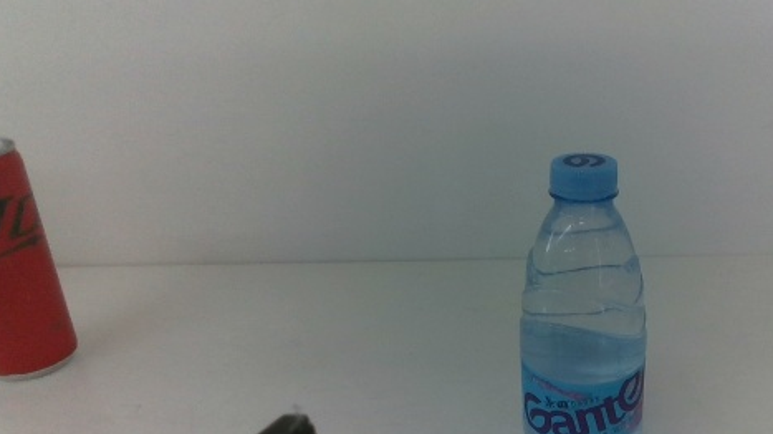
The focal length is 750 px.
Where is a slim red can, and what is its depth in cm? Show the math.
Pixel: (17, 259)
Opposite edges: (28, 181), (28, 373)
Size in the image = 373 - 181 = 192 px
Actual size ~ 12.5 cm
Depth = focal length * actual size / size in the image = 750 * 12.5 / 192 = 48.8 cm
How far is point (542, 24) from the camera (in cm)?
57.5
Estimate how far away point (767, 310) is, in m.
0.565
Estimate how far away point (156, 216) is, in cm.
65.1
